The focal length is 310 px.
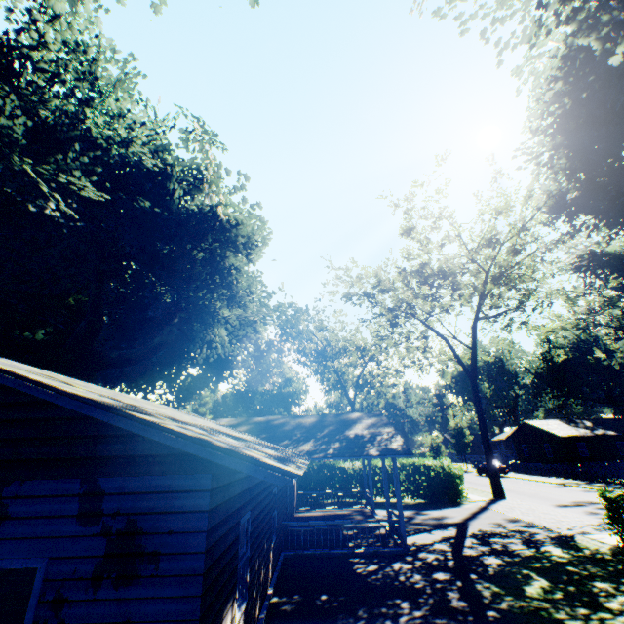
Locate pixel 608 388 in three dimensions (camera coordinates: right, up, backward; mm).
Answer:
(52366, -13500, -55031)

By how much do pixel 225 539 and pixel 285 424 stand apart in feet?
41.6

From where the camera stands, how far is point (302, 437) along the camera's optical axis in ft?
50.8

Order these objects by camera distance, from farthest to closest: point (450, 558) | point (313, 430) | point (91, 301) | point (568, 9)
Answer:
point (91, 301)
point (313, 430)
point (450, 558)
point (568, 9)

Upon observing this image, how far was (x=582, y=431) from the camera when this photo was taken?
4016cm

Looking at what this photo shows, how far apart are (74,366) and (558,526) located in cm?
2843

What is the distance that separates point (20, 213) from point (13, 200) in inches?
32.0

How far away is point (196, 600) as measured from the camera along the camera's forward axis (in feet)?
13.0

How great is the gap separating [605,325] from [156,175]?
65.3 meters

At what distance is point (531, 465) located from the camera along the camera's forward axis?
39.3m

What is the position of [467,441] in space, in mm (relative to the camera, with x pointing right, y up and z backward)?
(26308, -21855, -52781)

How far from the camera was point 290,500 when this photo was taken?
1694 cm

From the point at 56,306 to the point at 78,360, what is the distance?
4145 millimetres

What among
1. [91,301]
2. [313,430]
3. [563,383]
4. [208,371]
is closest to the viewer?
[313,430]

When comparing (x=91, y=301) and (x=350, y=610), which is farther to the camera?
(x=91, y=301)

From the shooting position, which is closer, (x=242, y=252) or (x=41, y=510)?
(x=41, y=510)

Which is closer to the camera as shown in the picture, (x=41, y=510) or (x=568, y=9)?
(x=41, y=510)

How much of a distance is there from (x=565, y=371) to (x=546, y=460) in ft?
74.0

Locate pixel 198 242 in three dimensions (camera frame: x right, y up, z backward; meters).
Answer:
(-7.08, 4.35, -19.45)

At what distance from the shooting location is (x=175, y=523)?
4305 millimetres

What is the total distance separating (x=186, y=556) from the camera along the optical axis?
4.15 m

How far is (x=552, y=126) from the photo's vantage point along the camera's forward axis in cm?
1730

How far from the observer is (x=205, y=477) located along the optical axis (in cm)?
453
